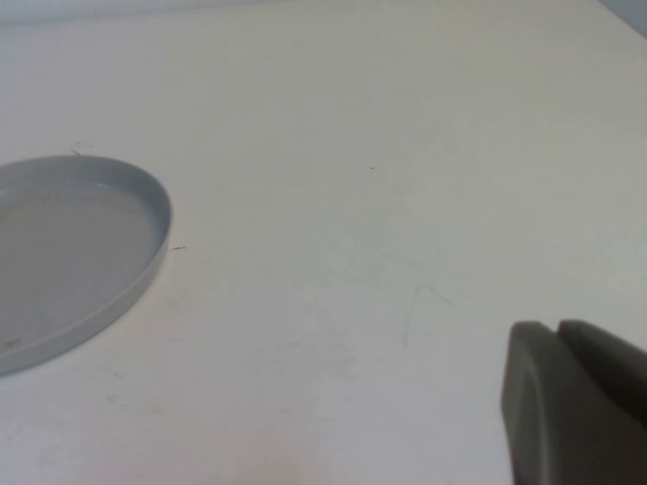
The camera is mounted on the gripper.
Q: Of the grey-blue plate at (71, 254) and the spot at pixel (346, 428), which lies nearer to the camera?
A: The spot at pixel (346, 428).
Q: how far the grey-blue plate at (71, 254) from the spot at pixel (278, 399)
Report lengths in centimeters.
A: 17.3 centimetres.
Q: camera to the spot at pixel (430, 351) distance pls
Report lengths in centimeters.
A: 30.0 centimetres.
Q: What's the depth to the spot at pixel (246, 387), in centimeters?
A: 28.8 centimetres.
Q: Using depth, how far is the spot at pixel (346, 428) from the spot at pixel (246, 387), in centimeters?
A: 5.2 centimetres.
